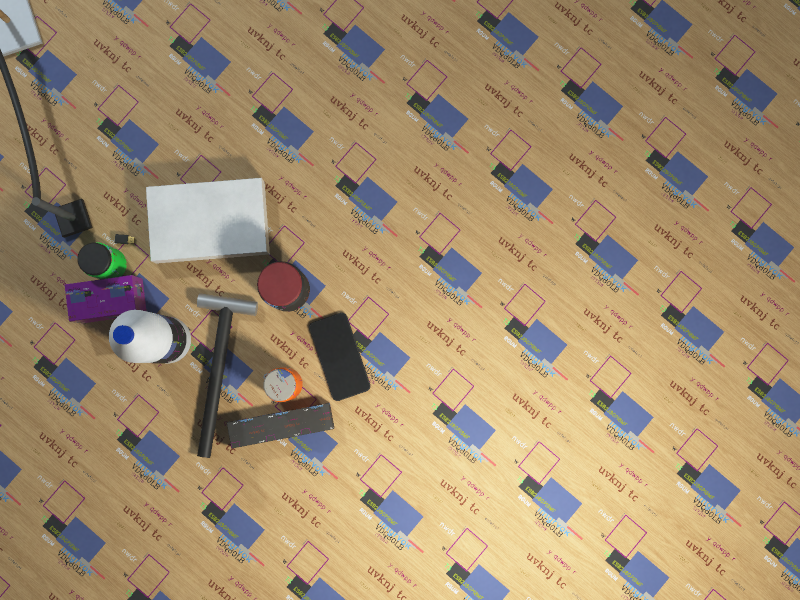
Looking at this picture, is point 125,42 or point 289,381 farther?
point 125,42

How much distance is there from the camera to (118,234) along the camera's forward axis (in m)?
1.914

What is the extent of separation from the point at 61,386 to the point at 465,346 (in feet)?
2.502

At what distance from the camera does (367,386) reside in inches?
74.59

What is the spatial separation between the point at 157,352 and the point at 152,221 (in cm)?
30.9

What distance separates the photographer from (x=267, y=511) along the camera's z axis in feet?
6.194

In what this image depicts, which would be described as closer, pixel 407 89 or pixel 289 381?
pixel 289 381

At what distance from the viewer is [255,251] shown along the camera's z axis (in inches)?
73.86

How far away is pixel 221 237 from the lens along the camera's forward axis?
187.8 cm

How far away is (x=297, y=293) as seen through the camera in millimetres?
1780

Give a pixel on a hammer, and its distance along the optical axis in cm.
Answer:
(218, 360), 188.1 cm

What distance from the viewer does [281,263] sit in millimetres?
1784

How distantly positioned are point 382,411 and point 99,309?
549 millimetres

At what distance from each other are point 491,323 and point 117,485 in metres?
0.762

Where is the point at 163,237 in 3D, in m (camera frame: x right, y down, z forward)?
(-0.438, -0.116, 1.878)

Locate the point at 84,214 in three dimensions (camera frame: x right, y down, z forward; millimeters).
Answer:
(-594, -161, 1911)

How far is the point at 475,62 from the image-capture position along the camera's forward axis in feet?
6.377
